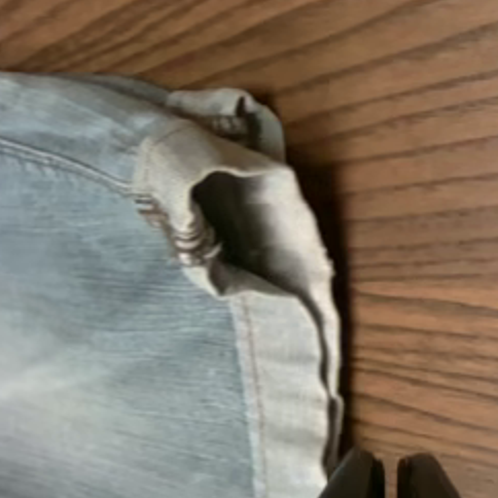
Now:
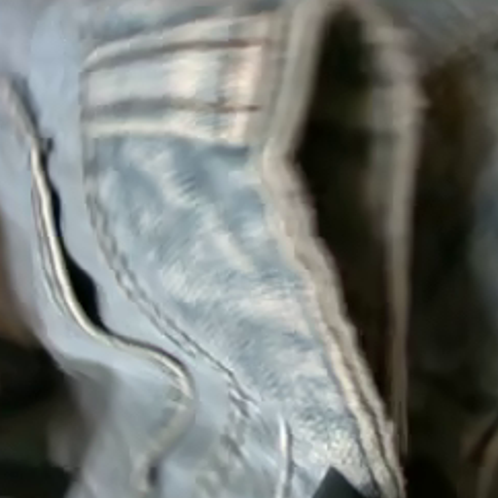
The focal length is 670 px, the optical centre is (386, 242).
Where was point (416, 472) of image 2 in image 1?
on the gripper
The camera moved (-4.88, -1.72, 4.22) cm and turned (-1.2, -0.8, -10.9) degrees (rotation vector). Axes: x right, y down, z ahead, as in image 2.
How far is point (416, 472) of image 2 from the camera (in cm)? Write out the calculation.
Same point in image 1: it moves with the camera, so can't triangulate
Estimated depth ≈ 8.3 cm
